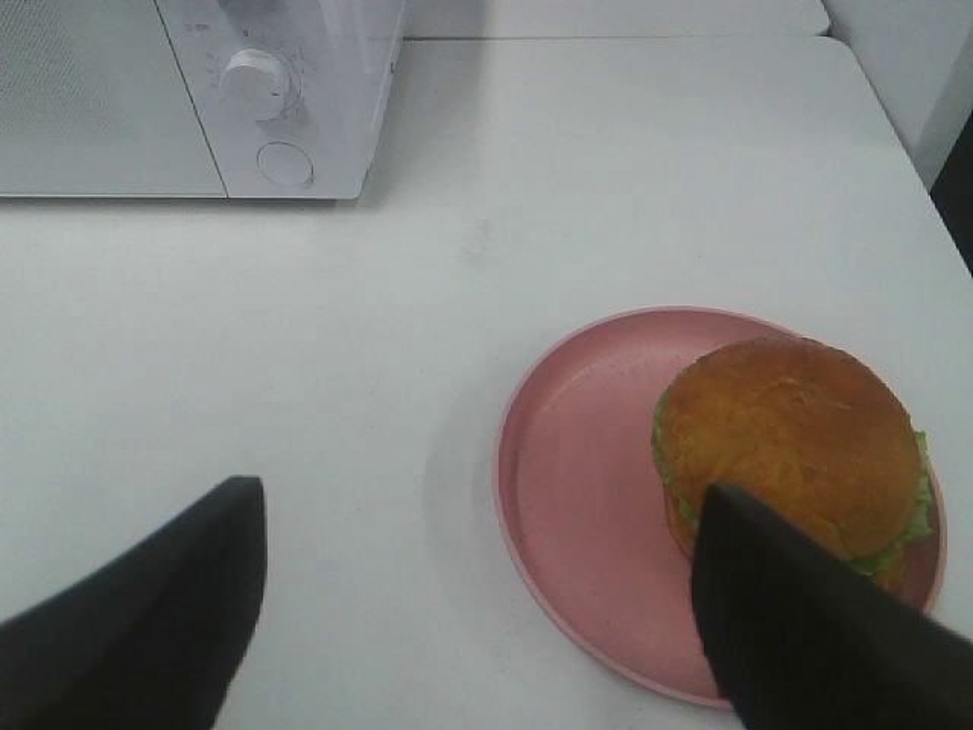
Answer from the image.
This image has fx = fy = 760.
how much left or right till im lined up with the pink plate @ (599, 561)
In centimetres, please.
=> 5.6 centimetres right
how much left or right till im lined up with the burger
In centimetres, please.
=> 11.5 centimetres right
how much left or right till im lined up with the round button @ (285, 163)
In centimetres, please.
=> 12.4 centimetres left
How far forward, along the gripper's axis, is the pink plate from the tips of the jaws (centimetres)?
=> 18.9 centimetres
How far forward of the tool tip is the round button @ (285, 163), along the tool axis (centimetres)?
=> 41.0 centimetres
